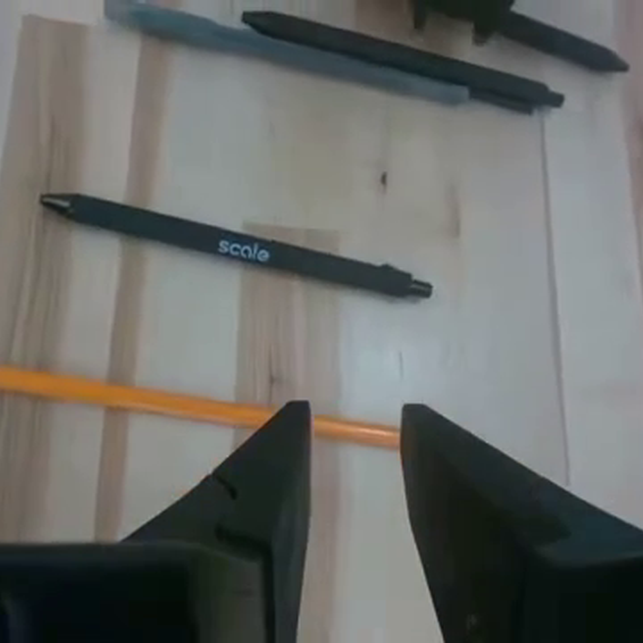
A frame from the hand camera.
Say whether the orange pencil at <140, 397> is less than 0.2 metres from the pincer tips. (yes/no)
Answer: yes
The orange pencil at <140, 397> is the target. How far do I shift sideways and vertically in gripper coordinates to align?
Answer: left 0.065 metres; down 0.035 metres
